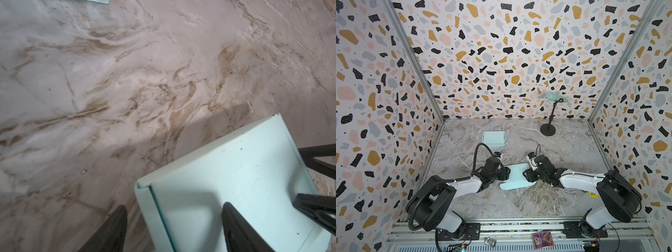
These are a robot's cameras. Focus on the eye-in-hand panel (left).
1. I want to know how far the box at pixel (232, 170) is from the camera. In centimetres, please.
10.4 centimetres
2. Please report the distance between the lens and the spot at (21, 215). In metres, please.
0.096 metres
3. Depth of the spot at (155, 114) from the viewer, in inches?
5.7 inches
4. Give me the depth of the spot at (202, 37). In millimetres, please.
198 millimetres
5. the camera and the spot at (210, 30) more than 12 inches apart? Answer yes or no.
no
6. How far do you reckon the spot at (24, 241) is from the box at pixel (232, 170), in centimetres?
14.7 centimetres
